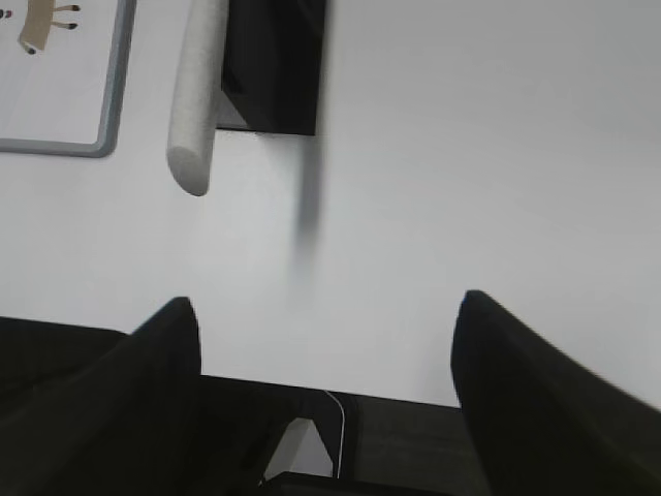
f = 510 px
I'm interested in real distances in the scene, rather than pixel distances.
* **distance between the spot at (464, 462) and the spot at (404, 370):** 0.77 m
* **distance camera to the knife handle at (194, 115):** 0.24 m
* **nearer the camera, the spot at (44, 306) or the spot at (36, 333):** the spot at (44, 306)
